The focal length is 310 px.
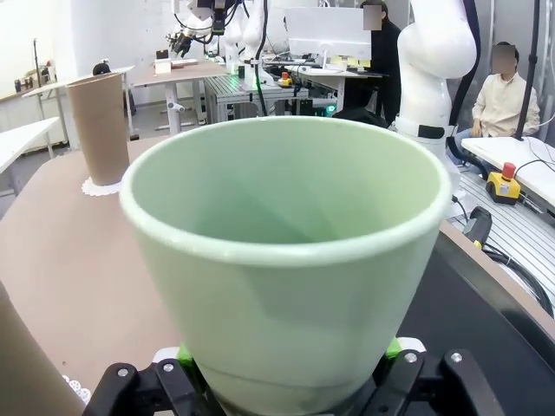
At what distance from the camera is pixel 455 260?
0.911 ft

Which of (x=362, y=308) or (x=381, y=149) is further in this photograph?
(x=381, y=149)

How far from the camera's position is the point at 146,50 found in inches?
157.09

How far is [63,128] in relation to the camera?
2952mm

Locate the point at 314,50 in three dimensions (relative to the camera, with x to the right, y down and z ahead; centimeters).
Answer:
(27.6, -111.6, 200.5)

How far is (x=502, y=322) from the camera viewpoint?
8.25 inches

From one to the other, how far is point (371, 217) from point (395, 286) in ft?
0.17

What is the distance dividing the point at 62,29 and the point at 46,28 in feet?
3.00

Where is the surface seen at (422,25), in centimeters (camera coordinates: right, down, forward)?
(25.9, -32.4, 44.3)

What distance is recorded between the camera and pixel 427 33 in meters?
0.44

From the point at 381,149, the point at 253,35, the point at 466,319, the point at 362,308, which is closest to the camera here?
the point at 362,308

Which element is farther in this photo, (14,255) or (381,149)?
(14,255)

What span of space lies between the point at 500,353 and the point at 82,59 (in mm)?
3975

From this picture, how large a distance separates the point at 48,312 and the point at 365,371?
0.887 feet

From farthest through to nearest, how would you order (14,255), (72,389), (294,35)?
1. (294,35)
2. (14,255)
3. (72,389)

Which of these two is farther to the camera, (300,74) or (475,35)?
(300,74)

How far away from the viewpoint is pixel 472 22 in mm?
414

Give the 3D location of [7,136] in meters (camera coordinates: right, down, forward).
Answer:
(-0.949, -0.261, 0.801)

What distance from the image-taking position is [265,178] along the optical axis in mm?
121

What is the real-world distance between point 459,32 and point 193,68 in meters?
1.87

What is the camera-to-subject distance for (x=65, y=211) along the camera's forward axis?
36.2cm

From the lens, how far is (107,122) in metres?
0.37

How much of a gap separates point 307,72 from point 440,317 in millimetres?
2025
